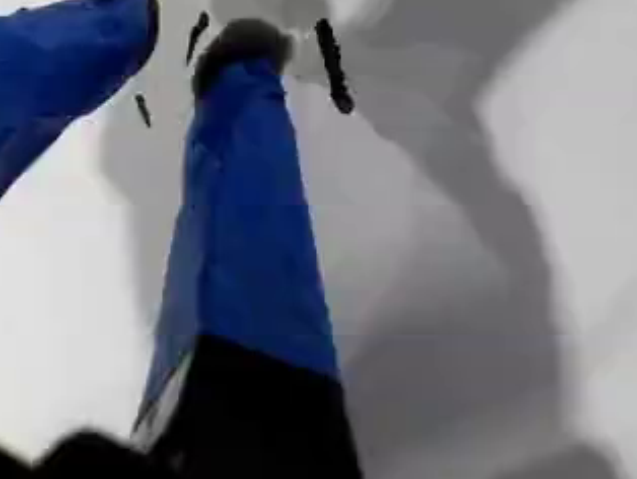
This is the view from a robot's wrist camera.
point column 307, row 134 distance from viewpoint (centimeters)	17.4
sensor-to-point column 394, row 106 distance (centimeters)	16.7
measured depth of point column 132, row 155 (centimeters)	19.1
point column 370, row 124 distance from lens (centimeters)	17.0
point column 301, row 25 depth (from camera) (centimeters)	16.9
